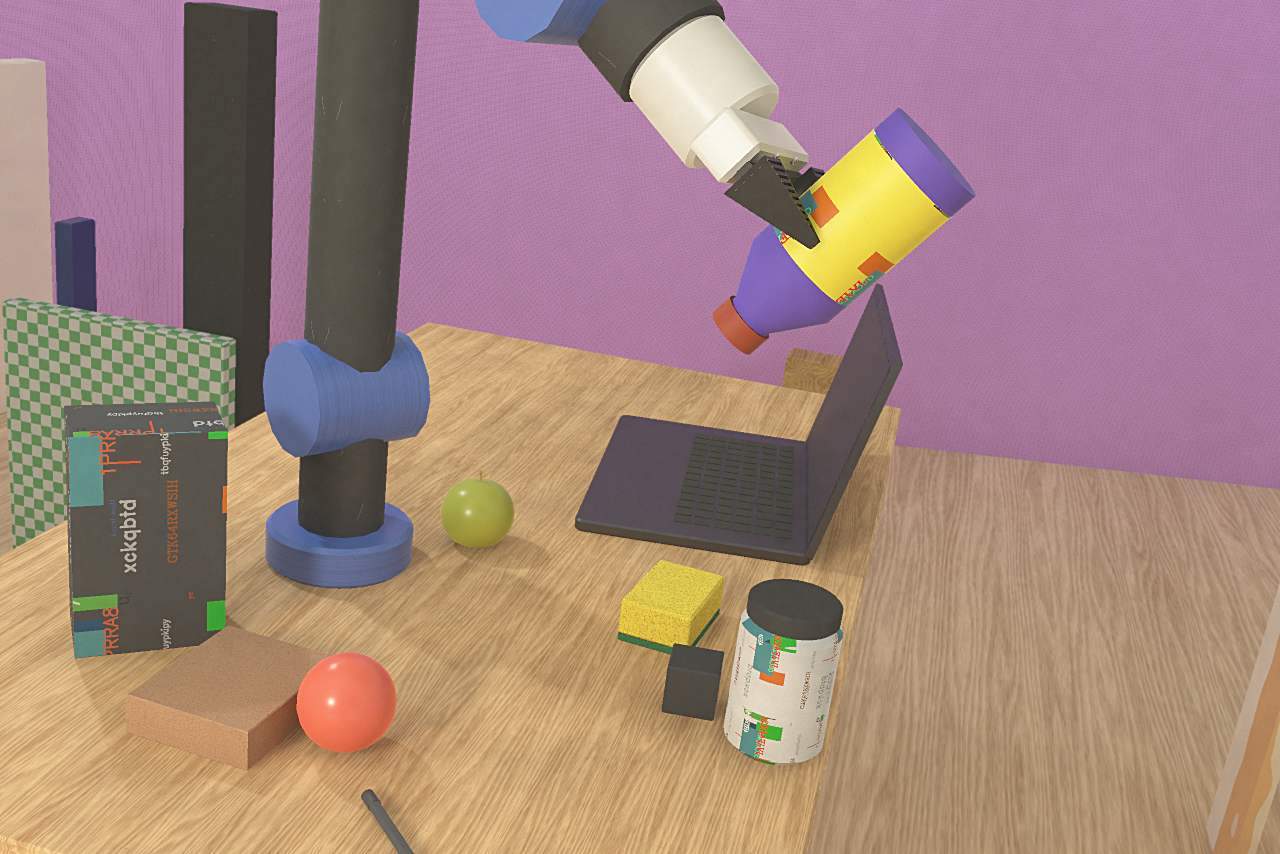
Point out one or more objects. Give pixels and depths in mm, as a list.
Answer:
- sponge (670, 607): 1010 mm
- box (224, 697): 834 mm

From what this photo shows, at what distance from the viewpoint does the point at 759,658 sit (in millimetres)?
860

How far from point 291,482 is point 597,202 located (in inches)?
114.30

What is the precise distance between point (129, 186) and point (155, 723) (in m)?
3.59

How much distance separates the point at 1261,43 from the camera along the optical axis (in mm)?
3865

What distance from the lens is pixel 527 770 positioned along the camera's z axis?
845 millimetres

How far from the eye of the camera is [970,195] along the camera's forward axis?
63.5 centimetres

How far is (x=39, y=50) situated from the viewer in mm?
3918

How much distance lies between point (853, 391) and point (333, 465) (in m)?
0.52

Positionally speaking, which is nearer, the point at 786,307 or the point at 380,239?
the point at 786,307

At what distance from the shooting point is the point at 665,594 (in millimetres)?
1030

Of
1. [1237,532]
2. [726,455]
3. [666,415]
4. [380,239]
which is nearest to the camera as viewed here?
[380,239]

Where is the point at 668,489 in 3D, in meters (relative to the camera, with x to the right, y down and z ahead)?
(0.028, 0.062, 1.307)

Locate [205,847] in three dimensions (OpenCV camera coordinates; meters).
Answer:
(-0.245, 0.237, 0.739)

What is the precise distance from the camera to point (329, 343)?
1007 millimetres

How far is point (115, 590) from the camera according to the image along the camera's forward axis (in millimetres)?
903

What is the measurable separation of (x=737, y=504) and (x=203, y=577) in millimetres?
543
